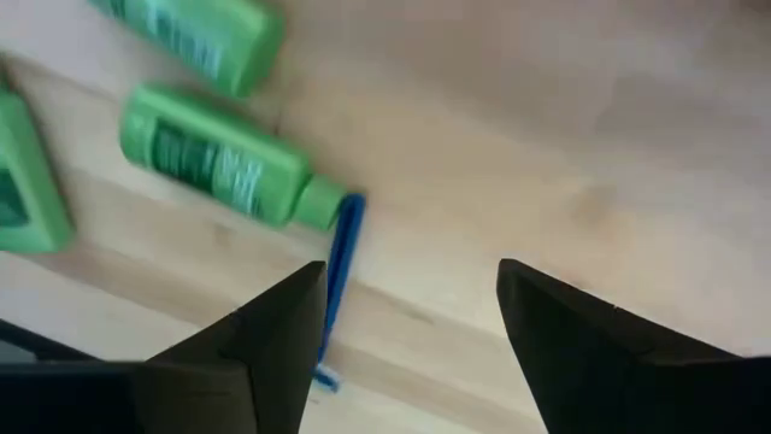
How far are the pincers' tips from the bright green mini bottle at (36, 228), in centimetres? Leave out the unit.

20.7

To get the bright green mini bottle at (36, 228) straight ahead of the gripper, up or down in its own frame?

down

